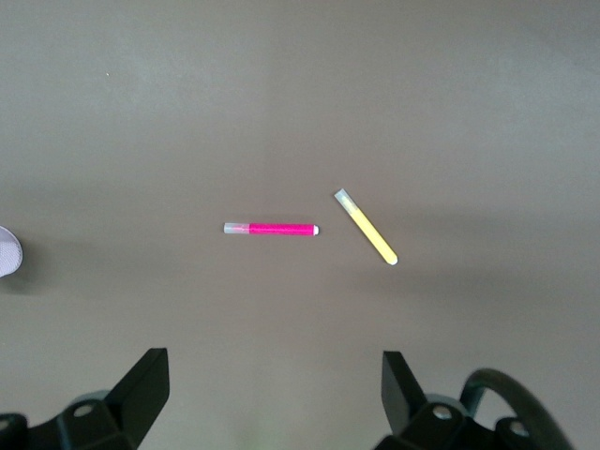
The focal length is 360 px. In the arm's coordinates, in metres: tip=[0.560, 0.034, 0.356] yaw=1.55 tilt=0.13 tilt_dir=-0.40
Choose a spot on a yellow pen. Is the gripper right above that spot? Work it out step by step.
Yellow pen: pixel (352, 210)
Where the gripper would land: (303, 210)
Gap right in the picture ≈ 0.068 m
Gap up in the picture ≈ 0.000 m
Picture right, in the arm's axes = (cos(yaw), sin(yaw)) = (cos(1.55), sin(1.55)) = (0.021, 1.000)
Picture up, in the arm's axes = (-sin(yaw), cos(yaw)) = (-1.000, 0.021)
Move = gap right × picture right + gap up × picture up = 0.068 × (0.021, 1.000) + 0.000 × (-1.000, 0.021) = (0.001, 0.068) m
Goal = tip + move = (0.560, 0.034) + (0.001, 0.068) = (0.561, 0.102) m
Length of the move = √(0.001² + 0.068²) = 0.068 m
Lined up (within 0.02 m)? 0.068 ≥ 0.02, so no
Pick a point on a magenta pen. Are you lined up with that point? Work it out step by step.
Magenta pen: pixel (232, 229)
Where the gripper would land: (303, 210)
Gap right in the picture ≈ -0.103 m
Gap up in the picture ≈ -0.028 m
Picture right, in the arm's axes = (cos(yaw), sin(yaw)) = (cos(1.55), sin(1.55)) = (0.021, 1.000)
Picture up, in the arm's axes = (-sin(yaw), cos(yaw)) = (-1.000, 0.021)
Move = gap right × picture right + gap up × picture up = -0.103 × (0.021, 1.000) + (-0.028) × (-1.000, 0.021) = (0.026, -0.104) m
Goal = tip + move = (0.560, 0.034) + (0.026, -0.104) = (0.586, -0.070) m
Length of the move = √(0.026² + (-0.104)²) = 0.107 m
Lined up (within 0.02 m)? 0.107 ≥ 0.02, so no
